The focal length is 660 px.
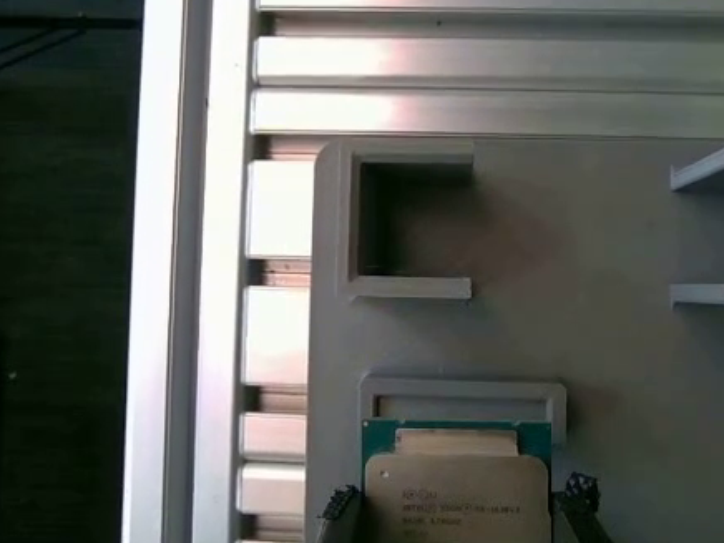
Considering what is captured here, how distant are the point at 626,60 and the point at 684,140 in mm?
31

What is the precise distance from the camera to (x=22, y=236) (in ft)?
3.654

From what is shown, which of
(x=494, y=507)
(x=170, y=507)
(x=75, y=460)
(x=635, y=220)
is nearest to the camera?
(x=494, y=507)

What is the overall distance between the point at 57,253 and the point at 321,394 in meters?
1.025

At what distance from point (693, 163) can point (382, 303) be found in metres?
0.097

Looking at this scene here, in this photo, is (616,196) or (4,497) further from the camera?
(4,497)

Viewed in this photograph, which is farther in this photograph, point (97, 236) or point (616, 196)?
point (97, 236)

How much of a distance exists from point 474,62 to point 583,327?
89 millimetres

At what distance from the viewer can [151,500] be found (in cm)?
21.5

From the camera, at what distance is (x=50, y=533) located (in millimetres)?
1102

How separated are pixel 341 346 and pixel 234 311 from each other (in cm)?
3.7

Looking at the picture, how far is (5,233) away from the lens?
111.8cm

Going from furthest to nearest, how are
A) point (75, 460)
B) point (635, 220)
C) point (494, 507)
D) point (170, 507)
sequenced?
point (75, 460) → point (170, 507) → point (635, 220) → point (494, 507)

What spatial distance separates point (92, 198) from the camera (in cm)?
109.7

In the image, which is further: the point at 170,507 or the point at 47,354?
the point at 47,354

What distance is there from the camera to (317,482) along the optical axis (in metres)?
0.201

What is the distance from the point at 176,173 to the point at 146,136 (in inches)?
0.61

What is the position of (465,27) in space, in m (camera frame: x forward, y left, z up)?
(0.205, -0.033, 0.078)

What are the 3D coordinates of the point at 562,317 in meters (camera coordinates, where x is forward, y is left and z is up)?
(0.192, -0.059, -0.014)

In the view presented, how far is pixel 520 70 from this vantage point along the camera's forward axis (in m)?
0.201

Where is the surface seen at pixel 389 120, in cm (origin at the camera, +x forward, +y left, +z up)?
(20.6, -0.9, 4.8)

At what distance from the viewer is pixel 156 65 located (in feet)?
0.705

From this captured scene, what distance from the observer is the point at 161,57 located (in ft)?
0.704
